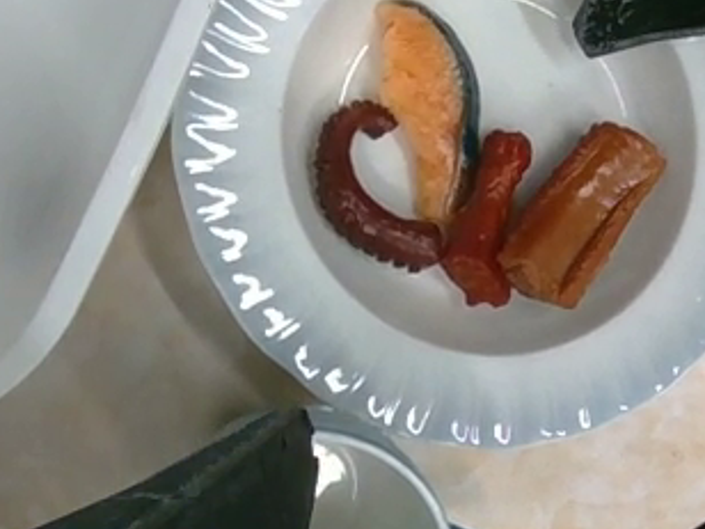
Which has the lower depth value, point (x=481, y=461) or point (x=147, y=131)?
point (x=147, y=131)
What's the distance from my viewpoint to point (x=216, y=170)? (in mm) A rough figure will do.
328
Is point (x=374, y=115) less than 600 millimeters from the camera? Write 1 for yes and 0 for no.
1
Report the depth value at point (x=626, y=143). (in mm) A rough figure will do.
346
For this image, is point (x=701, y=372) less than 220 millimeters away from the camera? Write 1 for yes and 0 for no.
0
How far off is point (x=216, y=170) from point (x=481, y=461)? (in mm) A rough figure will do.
146
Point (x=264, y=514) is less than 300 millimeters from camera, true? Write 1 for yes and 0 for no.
1
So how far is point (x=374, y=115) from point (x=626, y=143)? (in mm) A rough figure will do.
89
